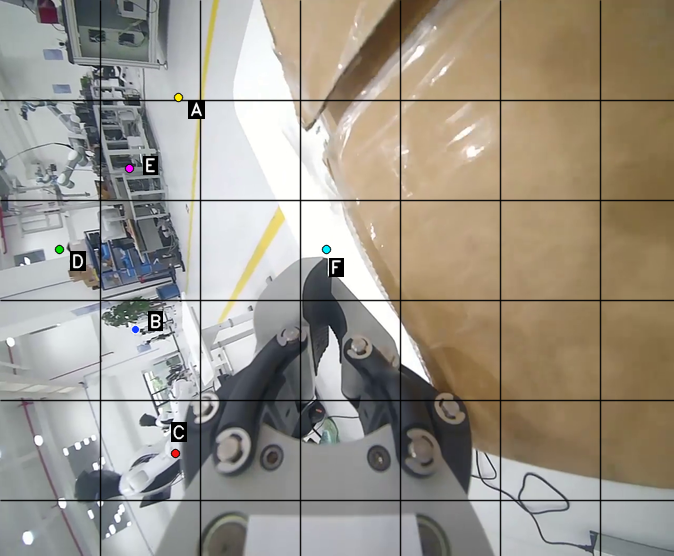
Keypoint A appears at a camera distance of two hundred forty-four centimetres.
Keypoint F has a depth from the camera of thirty-eight centimetres.
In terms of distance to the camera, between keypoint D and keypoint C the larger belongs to keypoint D.
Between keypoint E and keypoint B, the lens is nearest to keypoint E.
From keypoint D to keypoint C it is six hundred seven centimetres.
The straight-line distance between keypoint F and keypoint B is eight hundred twenty-five centimetres.
